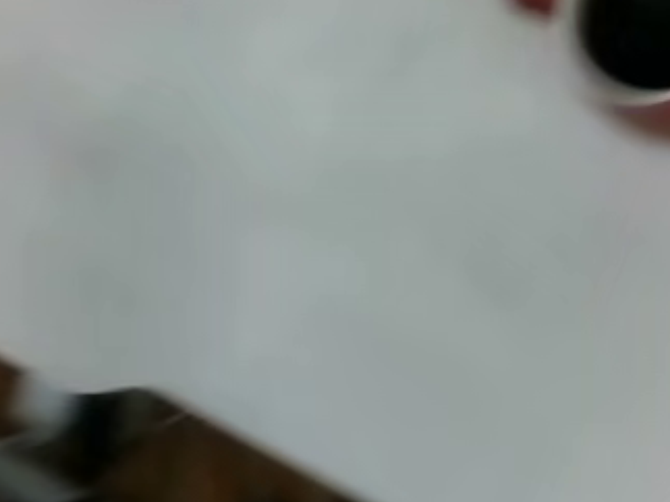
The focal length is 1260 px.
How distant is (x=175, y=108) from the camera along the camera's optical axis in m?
0.696

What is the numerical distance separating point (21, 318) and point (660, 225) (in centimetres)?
36.0

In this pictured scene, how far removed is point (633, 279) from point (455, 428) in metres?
0.112

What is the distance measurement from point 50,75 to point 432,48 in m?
0.231

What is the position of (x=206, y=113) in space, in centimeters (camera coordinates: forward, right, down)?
(68.8, -7.0, -7.5)

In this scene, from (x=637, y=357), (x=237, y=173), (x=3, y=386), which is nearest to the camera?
(x=637, y=357)

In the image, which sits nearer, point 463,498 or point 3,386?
point 463,498

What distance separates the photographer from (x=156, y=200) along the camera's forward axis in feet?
2.280

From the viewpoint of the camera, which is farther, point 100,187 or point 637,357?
point 100,187

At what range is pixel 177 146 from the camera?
2.275 ft

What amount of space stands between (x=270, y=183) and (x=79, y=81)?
13.7 centimetres

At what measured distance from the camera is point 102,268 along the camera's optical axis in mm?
704

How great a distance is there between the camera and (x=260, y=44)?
0.679 meters

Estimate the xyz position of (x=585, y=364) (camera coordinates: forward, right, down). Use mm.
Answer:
(595, 118, 53)

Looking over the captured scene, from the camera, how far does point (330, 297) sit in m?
0.649

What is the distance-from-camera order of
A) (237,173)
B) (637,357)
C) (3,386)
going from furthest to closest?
(3,386)
(237,173)
(637,357)

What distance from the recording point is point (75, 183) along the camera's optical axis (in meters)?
0.716

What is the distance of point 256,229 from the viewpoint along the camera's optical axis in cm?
67.0

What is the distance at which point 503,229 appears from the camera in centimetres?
61.7

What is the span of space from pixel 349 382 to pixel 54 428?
3.768 feet

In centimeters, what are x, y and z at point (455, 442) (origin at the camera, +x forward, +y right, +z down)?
(61.6, 5.9, 9.4)

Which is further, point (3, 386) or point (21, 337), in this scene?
point (3, 386)

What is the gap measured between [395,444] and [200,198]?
0.173 meters
